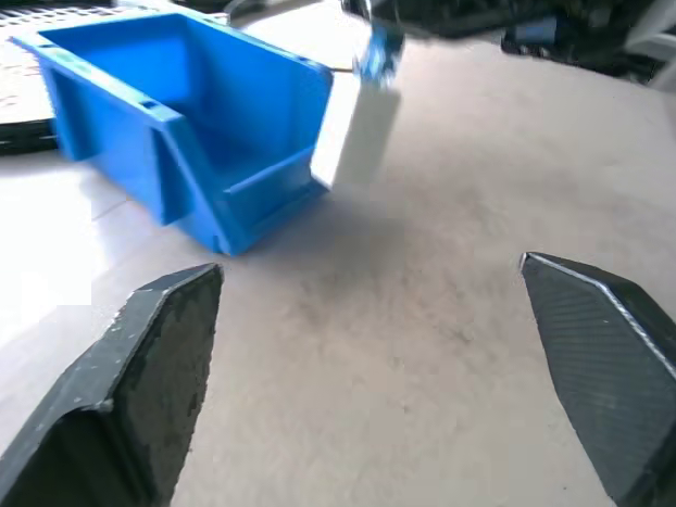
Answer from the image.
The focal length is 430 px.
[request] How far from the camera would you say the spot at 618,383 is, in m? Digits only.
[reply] 0.068
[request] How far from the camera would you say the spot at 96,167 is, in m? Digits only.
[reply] 0.256
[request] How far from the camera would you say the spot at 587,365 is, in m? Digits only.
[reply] 0.076
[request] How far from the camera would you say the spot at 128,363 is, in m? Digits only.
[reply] 0.060
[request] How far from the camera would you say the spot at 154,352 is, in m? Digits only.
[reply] 0.066
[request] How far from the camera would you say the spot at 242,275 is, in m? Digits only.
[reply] 0.228
